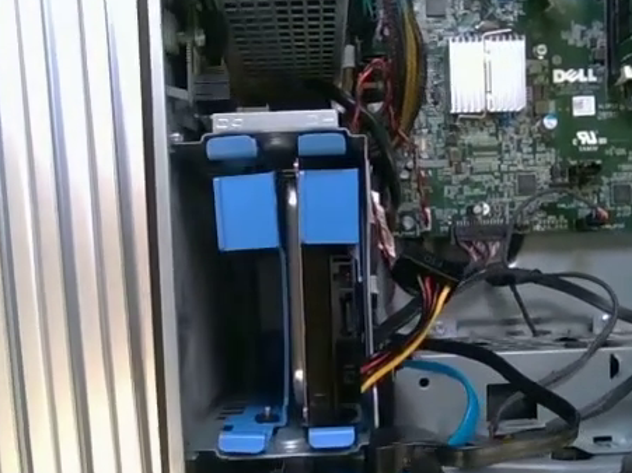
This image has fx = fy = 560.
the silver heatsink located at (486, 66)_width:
0.045 m.
